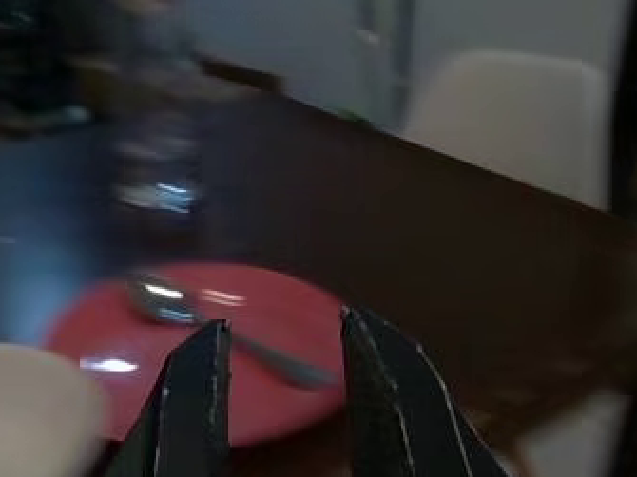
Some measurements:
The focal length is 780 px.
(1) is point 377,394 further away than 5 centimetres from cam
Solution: Yep
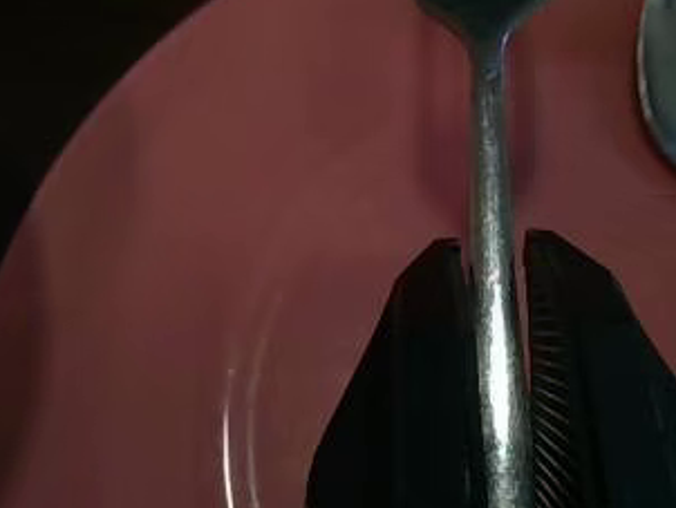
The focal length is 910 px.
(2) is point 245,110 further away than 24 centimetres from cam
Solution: Nope
